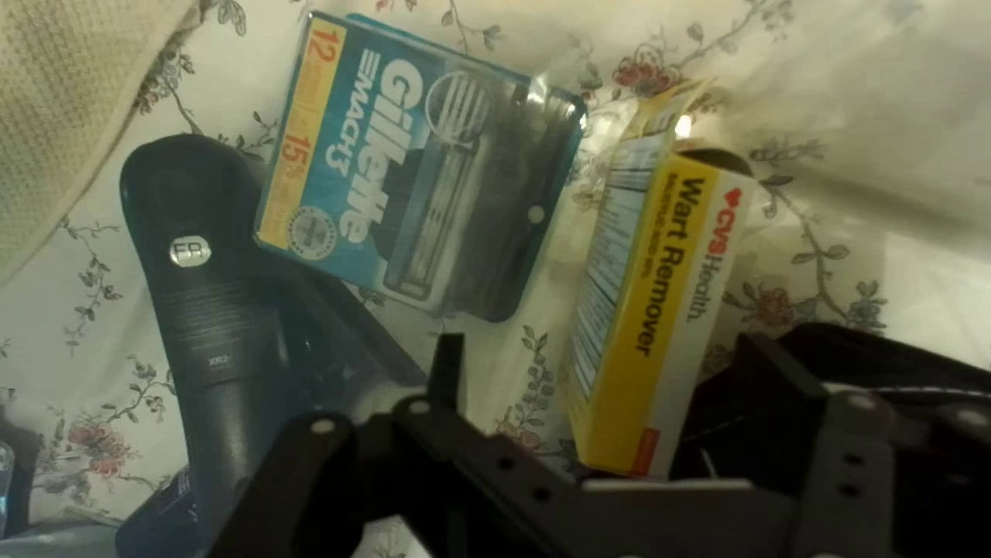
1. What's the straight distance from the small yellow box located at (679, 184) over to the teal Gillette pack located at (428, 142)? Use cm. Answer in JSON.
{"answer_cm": 9.6}
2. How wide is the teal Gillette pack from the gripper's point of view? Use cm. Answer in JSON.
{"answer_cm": 11.1}
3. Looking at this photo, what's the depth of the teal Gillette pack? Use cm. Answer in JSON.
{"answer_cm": 20.6}
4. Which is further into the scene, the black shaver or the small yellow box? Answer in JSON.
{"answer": "black shaver"}
